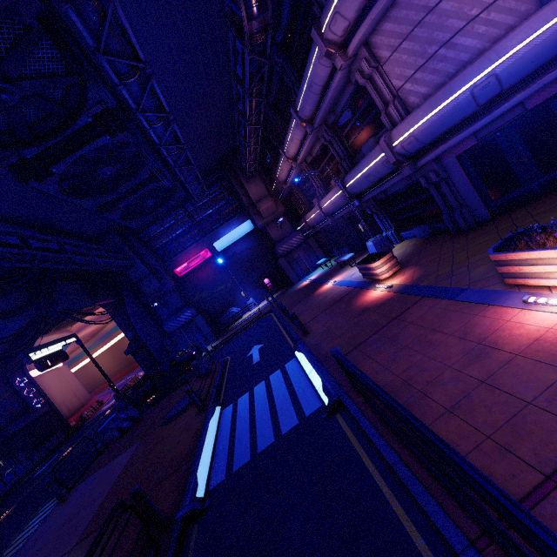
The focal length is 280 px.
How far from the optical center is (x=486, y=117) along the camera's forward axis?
816 centimetres

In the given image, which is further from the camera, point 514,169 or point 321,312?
point 321,312

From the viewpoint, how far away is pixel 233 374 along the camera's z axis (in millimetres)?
13281

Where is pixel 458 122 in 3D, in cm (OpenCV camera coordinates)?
(551, -479, 854)

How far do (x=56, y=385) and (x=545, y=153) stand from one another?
4778cm

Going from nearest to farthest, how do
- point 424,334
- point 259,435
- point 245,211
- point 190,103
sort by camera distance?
point 424,334 → point 259,435 → point 190,103 → point 245,211

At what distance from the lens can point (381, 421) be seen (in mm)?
4793

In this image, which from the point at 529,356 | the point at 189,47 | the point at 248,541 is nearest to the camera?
the point at 529,356

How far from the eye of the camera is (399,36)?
29.4ft

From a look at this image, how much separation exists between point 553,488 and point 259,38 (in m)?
13.3

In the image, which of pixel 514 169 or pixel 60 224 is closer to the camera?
pixel 514 169

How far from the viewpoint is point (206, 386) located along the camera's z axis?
1351 centimetres

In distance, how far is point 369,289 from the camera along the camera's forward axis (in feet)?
37.6

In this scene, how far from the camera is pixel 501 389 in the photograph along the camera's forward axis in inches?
156

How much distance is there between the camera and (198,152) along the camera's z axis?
67.2 ft

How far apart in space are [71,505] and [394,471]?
12801 mm

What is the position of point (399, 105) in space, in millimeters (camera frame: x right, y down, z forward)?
(4298, -6160, 9930)

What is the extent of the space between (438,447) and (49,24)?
11744 mm

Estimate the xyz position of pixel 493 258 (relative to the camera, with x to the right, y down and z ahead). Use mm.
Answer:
(4496, -427, 5812)

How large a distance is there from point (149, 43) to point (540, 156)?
14.3 metres

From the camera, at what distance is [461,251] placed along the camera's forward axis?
919cm

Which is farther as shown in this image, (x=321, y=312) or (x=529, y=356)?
(x=321, y=312)

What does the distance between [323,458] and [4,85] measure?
12481 mm
